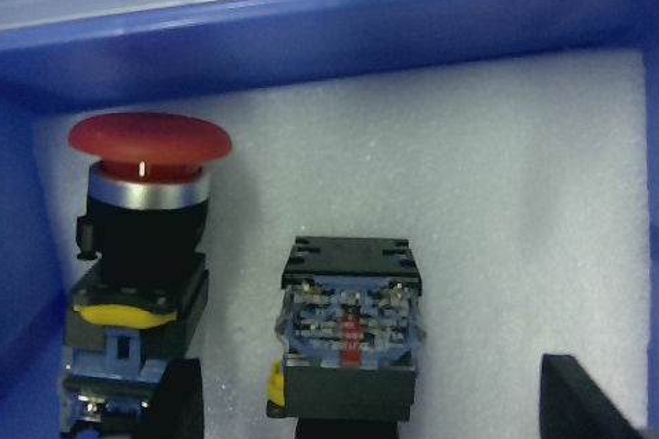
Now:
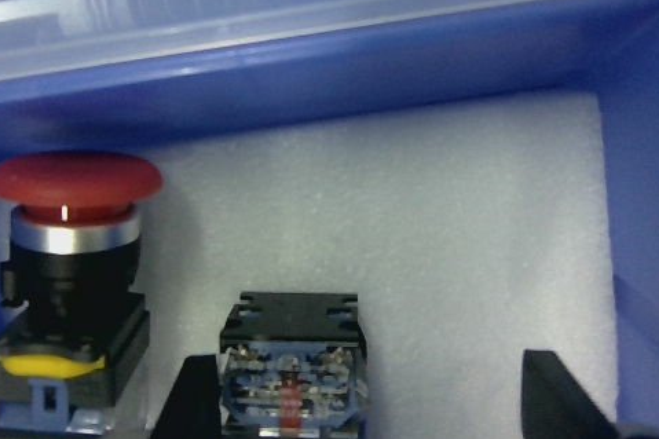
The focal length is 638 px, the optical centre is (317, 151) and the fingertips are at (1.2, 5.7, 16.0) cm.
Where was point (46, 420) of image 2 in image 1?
[118, 368]
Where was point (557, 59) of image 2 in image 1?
[608, 15]
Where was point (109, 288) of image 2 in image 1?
[179, 244]
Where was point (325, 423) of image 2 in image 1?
[384, 355]
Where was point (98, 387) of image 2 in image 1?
[169, 338]
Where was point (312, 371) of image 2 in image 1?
[374, 305]
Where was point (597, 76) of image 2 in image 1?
[644, 33]
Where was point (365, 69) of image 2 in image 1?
[430, 16]
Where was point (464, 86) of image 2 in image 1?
[516, 39]
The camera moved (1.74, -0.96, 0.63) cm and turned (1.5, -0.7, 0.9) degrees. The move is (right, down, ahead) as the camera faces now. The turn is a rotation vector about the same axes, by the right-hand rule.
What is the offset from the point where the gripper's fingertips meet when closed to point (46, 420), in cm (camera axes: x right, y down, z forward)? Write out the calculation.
In image 1: (118, 368)
Lens distortion: small
With the camera's turn undone = (118, 368) rotated by (-1.5, 0.7, -0.9) degrees = (128, 389)
Parallax in x = 128 − 46 = 82 px
Pixels from centre = 128 − 317 = -189 px
Depth = (focal length × move right − pixels from centre × move ahead) / parallax = (638 × 1.74 − (-189) × 0.63) / 82 = (1110.12 − (-119.07)) / 82 = 1229.19 / 82 = 15.0 cm
Right of the camera = (x − centre x) × depth / focal length = (46 − 317) × 15.0 / 638 = -6.4 cm
Down from the camera = (y − centre y) × depth / focal length = (420 − 151) × 15.0 / 638 = 6.3 cm
Offset = (right, down, depth) − fingertips = (-6.4, 6.3, 15.0) − (1.2, 5.7, 16.0) = (-7.6, 0.6, -1.0) cm
If I closed now, would that point be between the fingertips? no
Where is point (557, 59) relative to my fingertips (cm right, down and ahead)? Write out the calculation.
In image 1: (608, 15)
Lens distortion: small
With the camera's turn undone = (608, 15) rotated by (-1.5, 0.7, -0.9) degrees = (614, 27)
Parallax in x = 614 − 557 = 57 px
Pixels from centre = 614 − 317 = 297 px
Depth = (focal length × move right − pixels from centre × move ahead) / parallax = (638 × 1.74 − 297 × 0.63) / 57 = (1110.12 − 187.11) / 57 = 923.01 / 57 = 16.2 cm
Right of the camera = (x − centre x) × depth / focal length = (557 − 317) × 16.2 / 638 = 6.1 cm
Down from the camera = (y − centre y) × depth / focal length = (59 − 151) × 16.2 / 638 = -2.3 cm
Offset = (right, down, depth) − fingertips = (6.1, -2.3, 16.2) − (1.2, 5.7, 16.0) = (4.9, -8.0, 0.2) cm
If I closed now, would that point be between the fingertips? no
